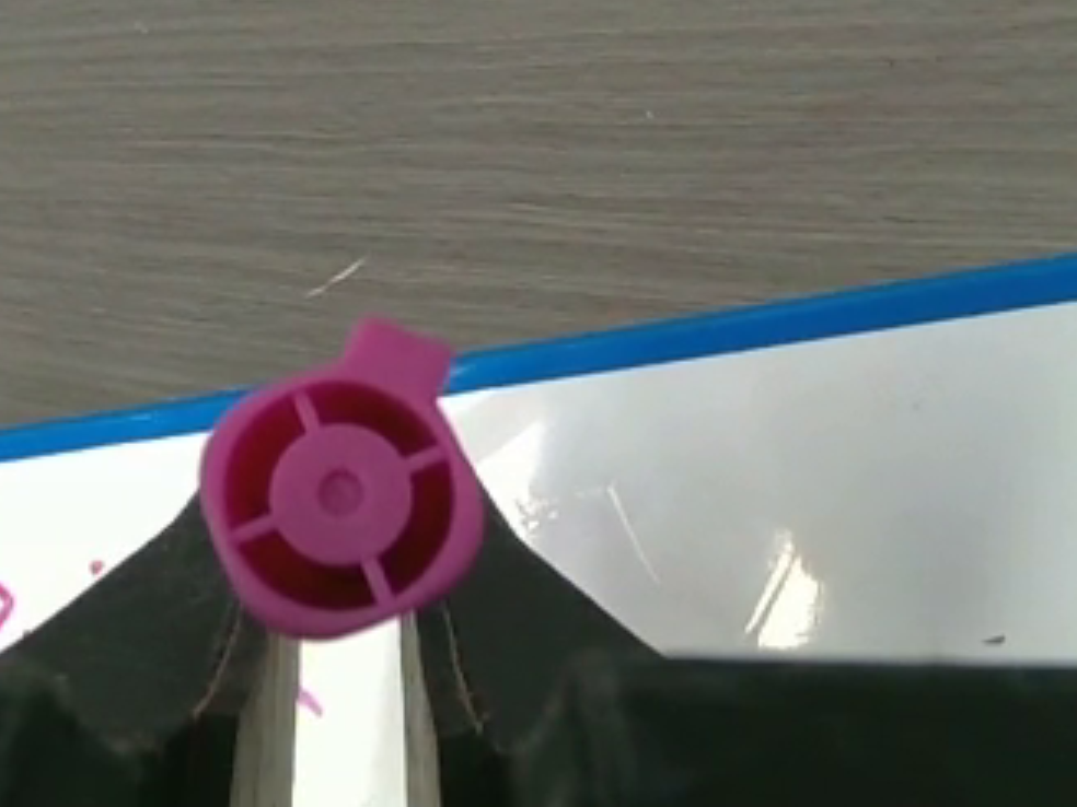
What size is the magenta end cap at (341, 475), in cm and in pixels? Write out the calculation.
True span ≈ 1.6 cm
Opposite edges: (308, 375), (389, 618)
Span in pixels = √((389 − 308)² + (618 − 375)²) = 256 px
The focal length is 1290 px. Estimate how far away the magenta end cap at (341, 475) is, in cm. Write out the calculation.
Depth = focal length × true span / span in pixels = 1290 × 1.6 / 256 = 8.1 cm
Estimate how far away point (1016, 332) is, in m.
0.173
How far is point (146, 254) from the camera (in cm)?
47.1
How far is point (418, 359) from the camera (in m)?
0.087
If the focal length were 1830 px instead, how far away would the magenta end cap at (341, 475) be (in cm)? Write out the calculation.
Depth = focal length × true span / span in pixels = 1830 × 1.6 / 256 = 11.4 cm
